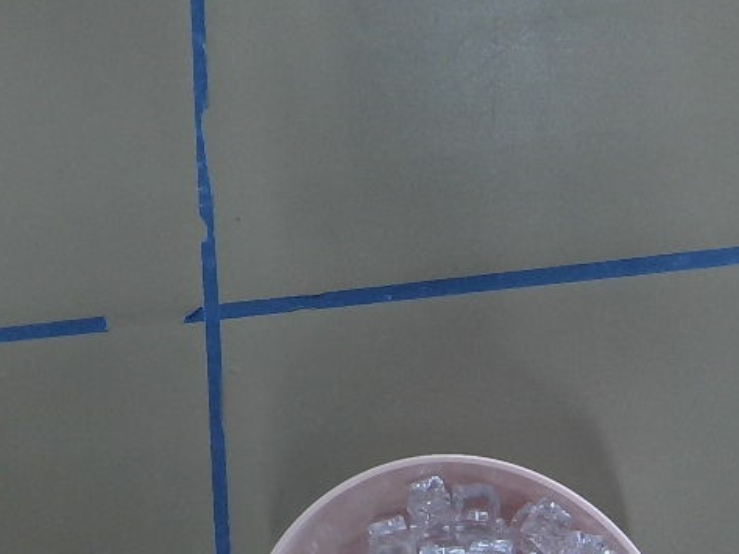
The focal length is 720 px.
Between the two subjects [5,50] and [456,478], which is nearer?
[456,478]

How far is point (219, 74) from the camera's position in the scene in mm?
482

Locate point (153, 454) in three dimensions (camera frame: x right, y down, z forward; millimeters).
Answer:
(-136, 112, 458)

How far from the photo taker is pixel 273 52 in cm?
47.5

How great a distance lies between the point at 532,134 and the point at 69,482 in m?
0.364

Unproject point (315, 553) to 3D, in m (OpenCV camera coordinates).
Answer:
(-0.027, 0.140, 0.364)

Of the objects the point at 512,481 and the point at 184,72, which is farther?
the point at 184,72

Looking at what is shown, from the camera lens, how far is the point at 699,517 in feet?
1.257

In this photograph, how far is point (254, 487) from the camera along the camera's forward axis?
44.1cm

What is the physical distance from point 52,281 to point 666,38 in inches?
16.38

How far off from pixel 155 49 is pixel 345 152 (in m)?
0.152

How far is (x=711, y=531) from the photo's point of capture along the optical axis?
1.250ft

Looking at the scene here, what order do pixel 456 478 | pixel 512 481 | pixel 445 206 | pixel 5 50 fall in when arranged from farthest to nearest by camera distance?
pixel 5 50
pixel 445 206
pixel 456 478
pixel 512 481

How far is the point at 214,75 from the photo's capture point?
0.482 meters

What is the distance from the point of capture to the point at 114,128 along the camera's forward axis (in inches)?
19.42

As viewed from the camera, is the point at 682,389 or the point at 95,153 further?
the point at 95,153

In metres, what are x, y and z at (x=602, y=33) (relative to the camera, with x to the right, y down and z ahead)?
(0.139, -0.146, 0.430)

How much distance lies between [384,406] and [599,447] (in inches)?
4.98

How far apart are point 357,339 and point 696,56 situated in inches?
10.22

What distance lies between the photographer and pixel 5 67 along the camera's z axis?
518mm

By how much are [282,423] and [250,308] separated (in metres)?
0.075

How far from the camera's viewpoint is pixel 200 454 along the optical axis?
0.451 metres

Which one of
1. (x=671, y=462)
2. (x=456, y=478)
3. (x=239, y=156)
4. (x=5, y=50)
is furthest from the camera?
(x=5, y=50)
